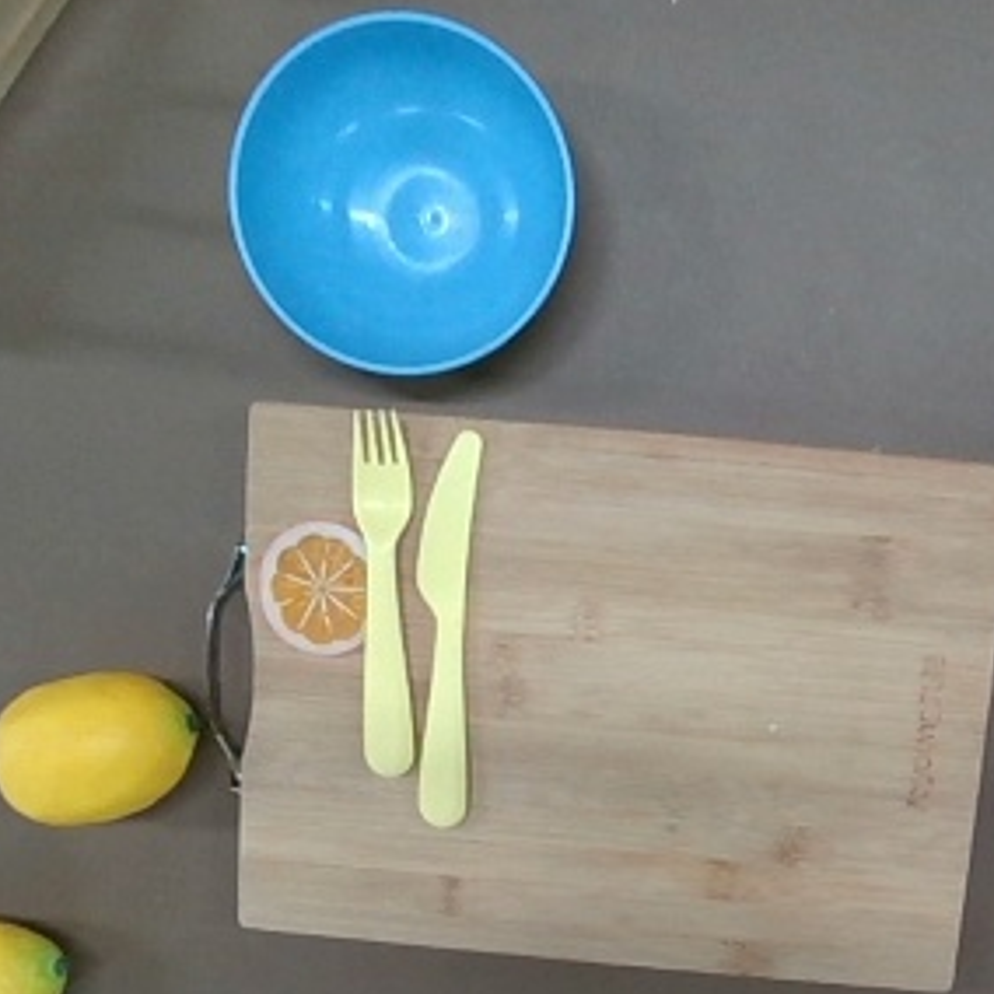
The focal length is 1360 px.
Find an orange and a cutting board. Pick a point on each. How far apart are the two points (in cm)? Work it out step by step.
Orange: at (313, 565), depth ≈ 58.5 cm
Cutting board: at (733, 635), depth ≈ 59.0 cm
Difference in the image plane ≈ 18.4 cm
Depth difference = 59.0 - 58.5 = 0.5 cm
Distance = sqrt(difference in the image plane^2 + depth difference^2) = sqrt(18.4^2 + 0.5^2) = 18.4 cm
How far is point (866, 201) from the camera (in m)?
0.571
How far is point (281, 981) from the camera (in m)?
0.634
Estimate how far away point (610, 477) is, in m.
0.579
